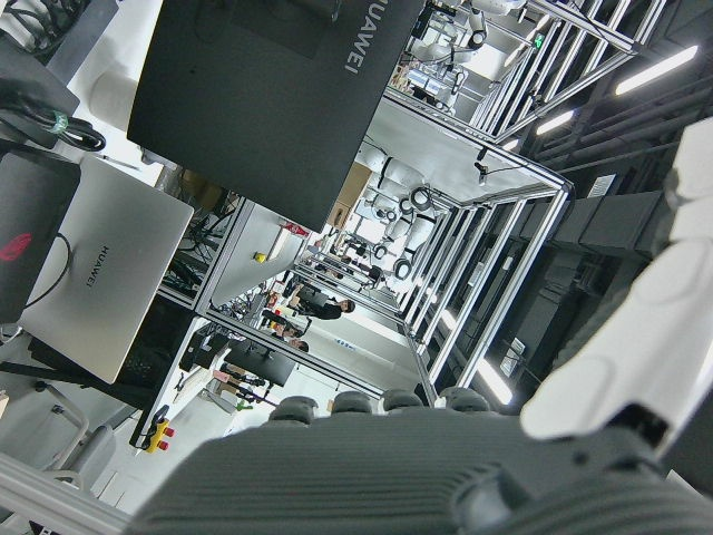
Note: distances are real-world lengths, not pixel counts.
line length point (17, 264) to point (608, 327): 82.6cm
point (144, 122) camera range: 72.8cm
point (527, 180) depth: 235.7cm
camera-to-point (608, 327) distance: 10.3cm
camera depth of point (638, 446): 8.8cm
depth reading for point (399, 394): 14.6cm
